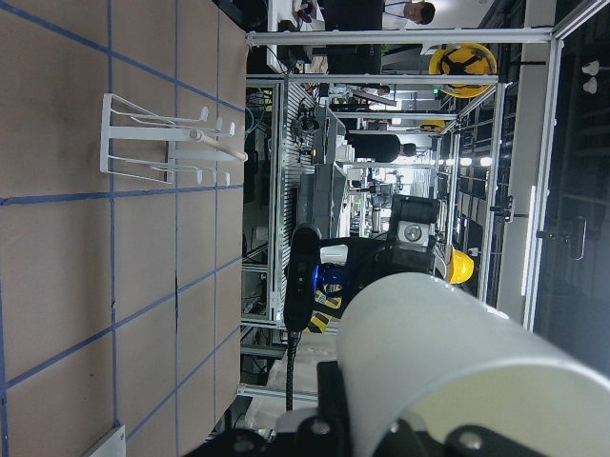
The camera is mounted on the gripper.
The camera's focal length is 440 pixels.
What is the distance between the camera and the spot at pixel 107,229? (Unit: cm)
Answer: 76.4 centimetres
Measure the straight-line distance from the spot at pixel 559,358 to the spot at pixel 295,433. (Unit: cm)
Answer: 6.7 centimetres
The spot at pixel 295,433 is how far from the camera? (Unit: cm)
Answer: 11.2 centimetres
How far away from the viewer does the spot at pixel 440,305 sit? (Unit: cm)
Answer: 14.0 centimetres
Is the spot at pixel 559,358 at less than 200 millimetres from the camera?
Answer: yes
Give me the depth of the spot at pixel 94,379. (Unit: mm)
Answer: 757 millimetres
